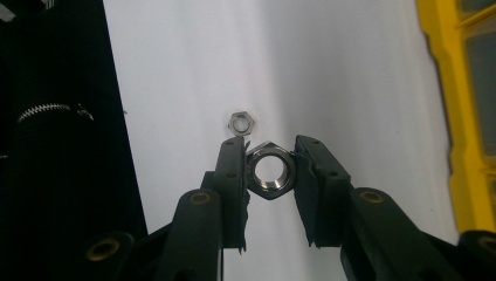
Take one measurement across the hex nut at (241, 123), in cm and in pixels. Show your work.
True size: about 2.3 cm
Edges: (228, 123), (254, 123)
Size in pixels = 254 - 228 = 26 px
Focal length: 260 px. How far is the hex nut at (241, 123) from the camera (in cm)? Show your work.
Distance = focal length * true size / size in pixels = 260 * 2.3 / 26 = 23.0 cm
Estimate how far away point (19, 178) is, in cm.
19.7
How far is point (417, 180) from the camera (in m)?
0.235
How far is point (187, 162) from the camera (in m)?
0.230
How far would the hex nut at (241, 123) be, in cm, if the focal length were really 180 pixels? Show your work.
Distance = focal length * true size / size in pixels = 180 * 2.3 / 26 = 15.9 cm
